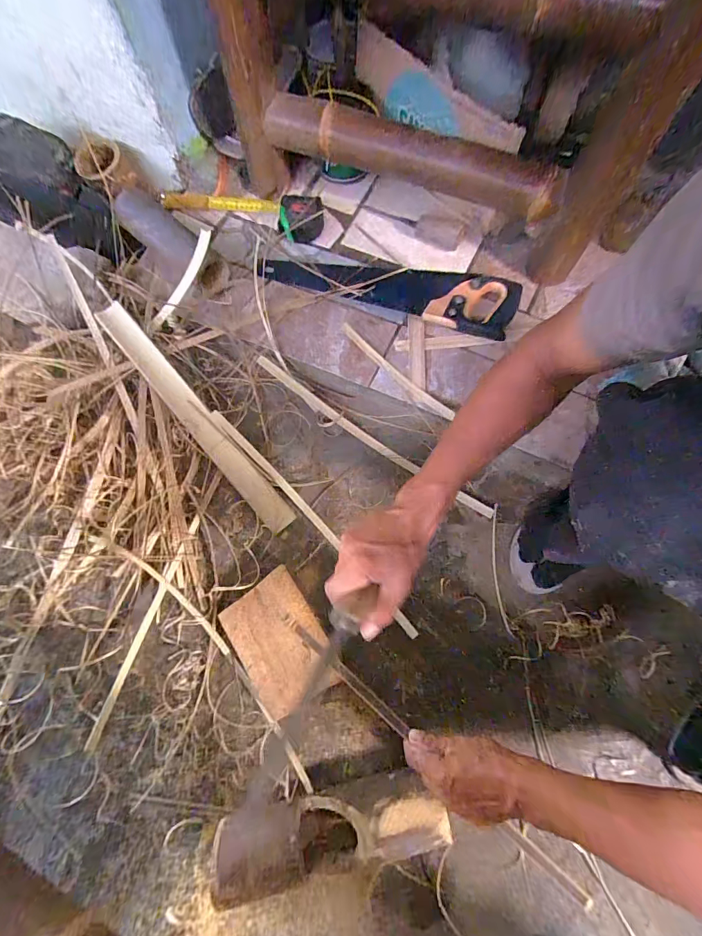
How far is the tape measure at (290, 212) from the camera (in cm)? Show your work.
Edges: (162, 204), (324, 209)
Real size ≈ 30.1 cm
Size in the image = √((324 - 162)² + (209 - 204)²) = 162 px
Focal length ≈ 390 px
Depth = focal length × real size / size in the image = 390 × 30.1 / 162 = 72.5 cm
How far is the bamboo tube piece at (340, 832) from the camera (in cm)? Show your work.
Edges: (211, 874), (446, 812)
Real size ≈ 29.7 cm
Size in the image = √((446 - 211)² + (874 - 812)²) = 243 px
Depth = focal length × real size / size in the image = 390 × 29.7 / 243 = 47.7 cm
